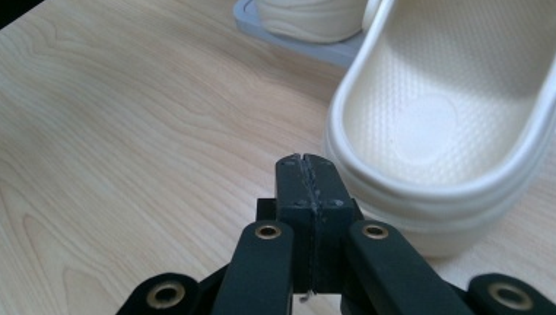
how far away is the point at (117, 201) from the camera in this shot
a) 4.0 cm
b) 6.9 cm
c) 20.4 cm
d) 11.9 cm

c

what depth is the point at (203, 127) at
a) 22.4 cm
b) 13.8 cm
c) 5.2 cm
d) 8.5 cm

a

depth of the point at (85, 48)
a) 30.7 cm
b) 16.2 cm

a

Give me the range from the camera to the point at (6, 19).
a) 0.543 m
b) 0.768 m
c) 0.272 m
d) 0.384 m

d

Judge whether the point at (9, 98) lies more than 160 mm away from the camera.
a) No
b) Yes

b

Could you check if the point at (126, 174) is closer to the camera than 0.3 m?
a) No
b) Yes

b

